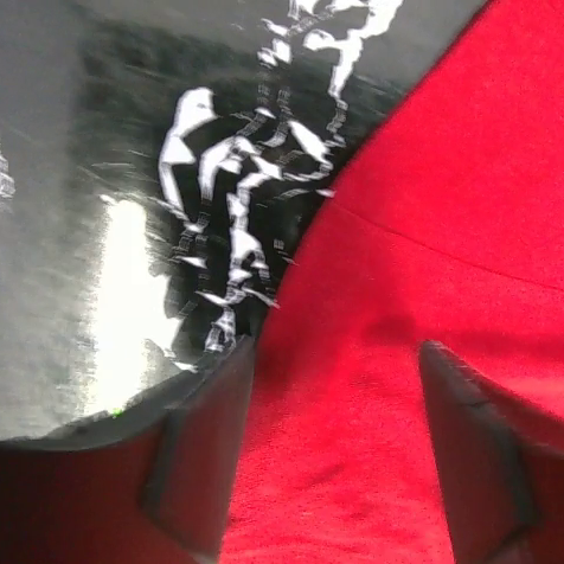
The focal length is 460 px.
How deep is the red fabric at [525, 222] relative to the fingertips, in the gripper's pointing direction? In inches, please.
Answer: 1.6 in.
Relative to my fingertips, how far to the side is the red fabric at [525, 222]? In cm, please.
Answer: 6.5 cm to the right.
